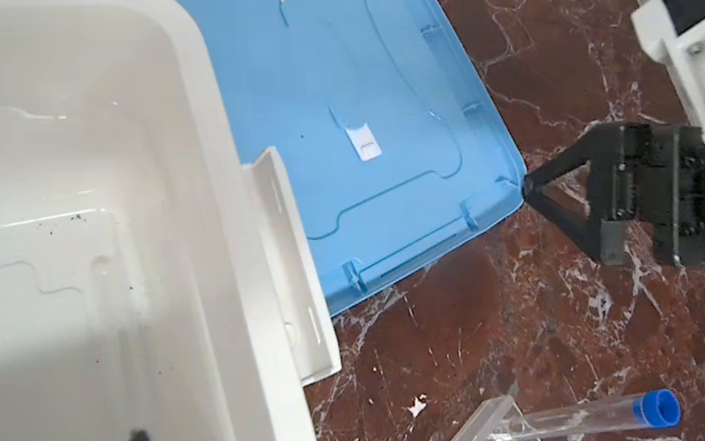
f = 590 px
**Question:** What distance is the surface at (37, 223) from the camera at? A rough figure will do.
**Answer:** About 0.37 m.

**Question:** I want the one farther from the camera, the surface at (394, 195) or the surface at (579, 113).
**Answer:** The surface at (579, 113).

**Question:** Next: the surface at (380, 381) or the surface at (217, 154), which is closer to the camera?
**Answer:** The surface at (217, 154).

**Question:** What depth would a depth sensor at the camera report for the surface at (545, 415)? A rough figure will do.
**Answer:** About 0.43 m.

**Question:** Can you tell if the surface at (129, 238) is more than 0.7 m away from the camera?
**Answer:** No.

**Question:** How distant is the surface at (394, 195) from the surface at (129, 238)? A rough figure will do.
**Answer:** About 0.18 m.

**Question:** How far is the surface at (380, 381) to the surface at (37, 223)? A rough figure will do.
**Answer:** About 0.22 m.

